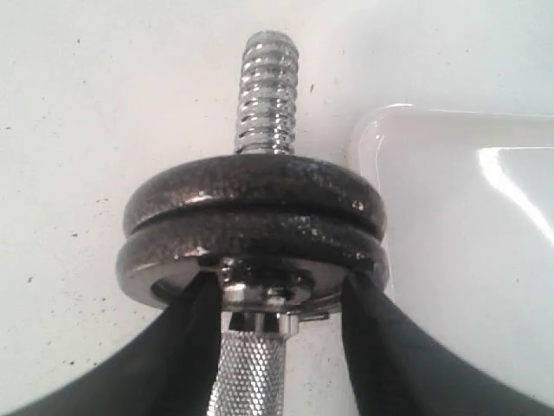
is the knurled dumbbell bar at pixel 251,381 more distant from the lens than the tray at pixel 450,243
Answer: nope
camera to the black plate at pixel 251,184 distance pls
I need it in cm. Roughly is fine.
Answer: Approximately 11 centimeters.
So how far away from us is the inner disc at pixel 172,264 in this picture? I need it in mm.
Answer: 114 millimeters, roughly.
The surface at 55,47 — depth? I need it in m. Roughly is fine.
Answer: It's about 0.22 meters away.
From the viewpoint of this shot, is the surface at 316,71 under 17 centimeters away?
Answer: nope
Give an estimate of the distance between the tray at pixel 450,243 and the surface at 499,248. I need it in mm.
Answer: Close to 27 millimeters.
